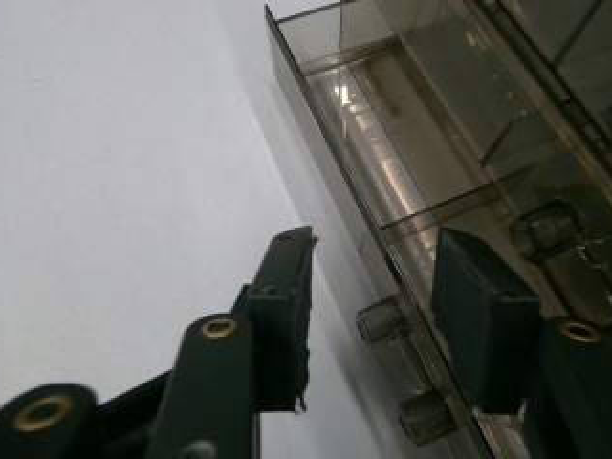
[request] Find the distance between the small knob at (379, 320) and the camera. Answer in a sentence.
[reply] Its depth is about 10.4 cm.
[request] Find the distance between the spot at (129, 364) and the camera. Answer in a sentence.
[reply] Its depth is about 12.5 cm.
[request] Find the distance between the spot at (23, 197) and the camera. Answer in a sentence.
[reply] Its depth is about 14.7 cm.
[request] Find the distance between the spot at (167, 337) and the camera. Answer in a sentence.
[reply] Its depth is about 12.7 cm.
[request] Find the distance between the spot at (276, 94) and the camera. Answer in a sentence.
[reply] Its depth is about 15.8 cm.
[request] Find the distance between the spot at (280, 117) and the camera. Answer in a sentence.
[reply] Its depth is about 15.3 cm.
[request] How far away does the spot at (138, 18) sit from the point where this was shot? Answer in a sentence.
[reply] I'd say 17.5 cm.
